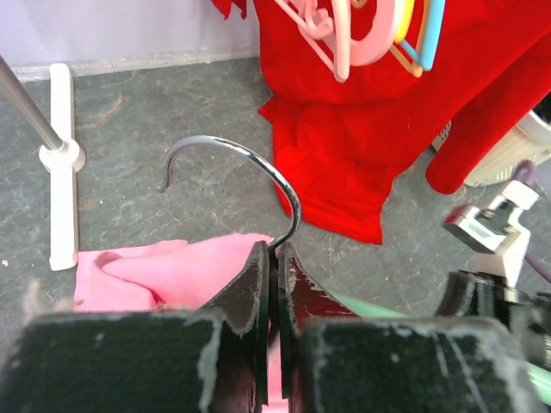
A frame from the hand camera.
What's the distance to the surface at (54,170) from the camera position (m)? 0.503
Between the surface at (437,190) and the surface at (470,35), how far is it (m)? 0.222
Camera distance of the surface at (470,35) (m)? 0.359
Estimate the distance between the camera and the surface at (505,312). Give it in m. 0.246
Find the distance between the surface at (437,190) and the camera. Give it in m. 0.508
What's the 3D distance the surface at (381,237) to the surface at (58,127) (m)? 0.560
